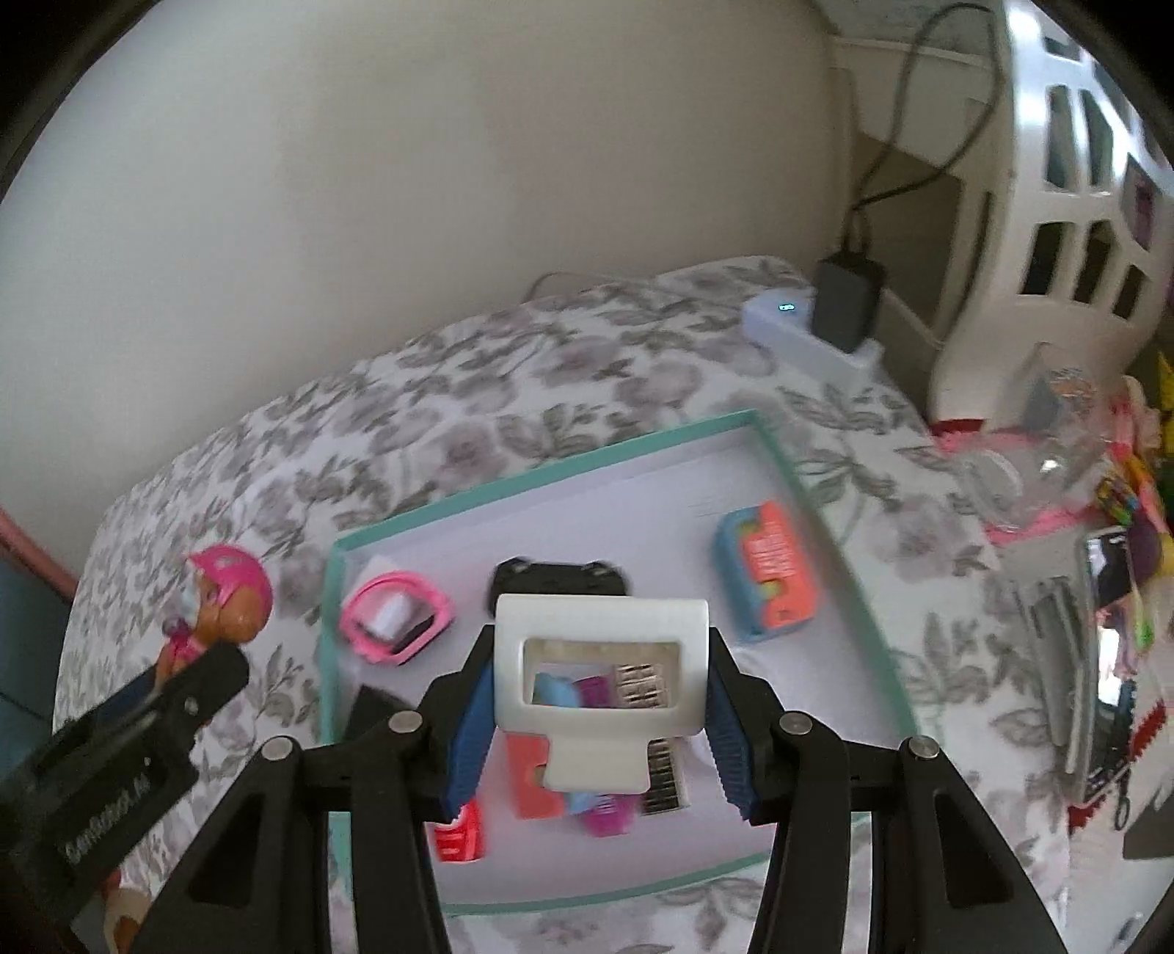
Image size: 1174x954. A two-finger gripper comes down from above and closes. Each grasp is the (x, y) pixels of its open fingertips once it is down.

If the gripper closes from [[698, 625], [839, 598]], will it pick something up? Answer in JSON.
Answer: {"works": false, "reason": "blocked"}

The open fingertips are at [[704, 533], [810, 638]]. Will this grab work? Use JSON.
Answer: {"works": true}

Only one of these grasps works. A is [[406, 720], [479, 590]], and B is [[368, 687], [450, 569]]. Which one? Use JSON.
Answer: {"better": "B", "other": "slips"}

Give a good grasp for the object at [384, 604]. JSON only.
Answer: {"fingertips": [[382, 680], [419, 567]]}

